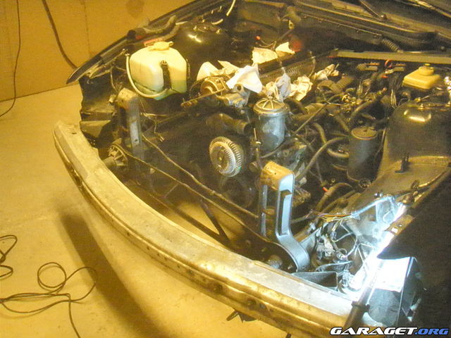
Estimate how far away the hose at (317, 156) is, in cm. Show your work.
Opposite edges: (295, 179), (340, 136)
True span ≈ 24.3 cm
Apparent span = √((340 − 295)² + (179 − 136)²) = 62 px
Focal length ≈ 490 px
Distance from the camera = focal length × true span ÷ apparent span = 490 × 24.3 ÷ 62 = 192.0 cm
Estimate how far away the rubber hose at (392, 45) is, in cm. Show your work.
Opposite edges: (382, 38), (402, 52)
True span ≈ 11.8 cm
Apparent span = √((402 − 382)² + (52 − 38)²) = 24 px
Distance from the camera = focal length × true span ÷ apparent span = 490 × 11.8 ÷ 24 = 240.9 cm
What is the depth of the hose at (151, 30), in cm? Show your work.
Opposite edges: (127, 39), (176, 22)
True span ≈ 24.7 cm
Apparent span = √((176 − 127)² + (39 − 22)²) = 52 px
Distance from the camera = focal length × true span ÷ apparent span = 490 × 24.7 ÷ 52 = 232.8 cm
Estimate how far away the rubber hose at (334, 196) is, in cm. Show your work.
Opposite edges: (315, 210), (351, 185)
True span ≈ 17.0 cm
Apparent span = √((351 − 315)² + (210 − 185)²) = 44 px
Distance from the camera = focal length × true span ÷ apparent span = 490 × 17.0 ÷ 44 = 189.3 cm
